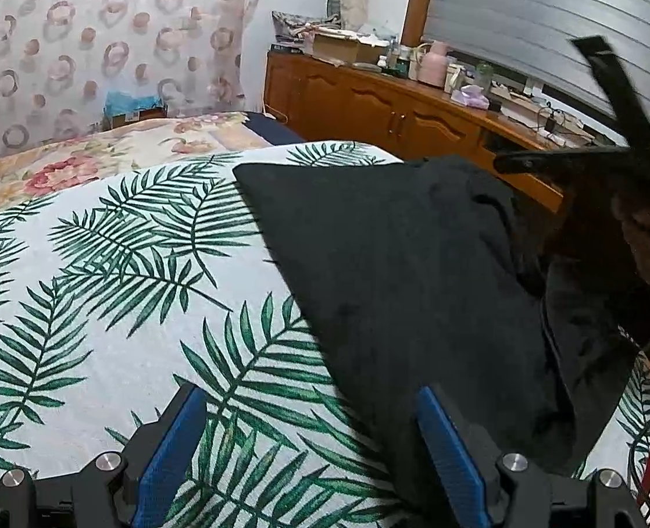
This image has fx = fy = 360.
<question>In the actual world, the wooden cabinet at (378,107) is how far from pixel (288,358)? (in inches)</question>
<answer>~61.3 inches</answer>
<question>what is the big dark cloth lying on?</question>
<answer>the bed, on the leaf-print sheet</answer>
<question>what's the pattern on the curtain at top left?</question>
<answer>It has rings and dots in brownish and pinkish tones on a pale background.</answer>
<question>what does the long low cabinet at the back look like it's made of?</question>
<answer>brown varnished wood</answer>
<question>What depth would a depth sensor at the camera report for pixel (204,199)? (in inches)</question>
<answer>~11.7 inches</answer>
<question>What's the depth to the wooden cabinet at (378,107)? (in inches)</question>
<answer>~59.7 inches</answer>
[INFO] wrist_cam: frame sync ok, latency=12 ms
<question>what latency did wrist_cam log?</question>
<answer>12 ms</answer>
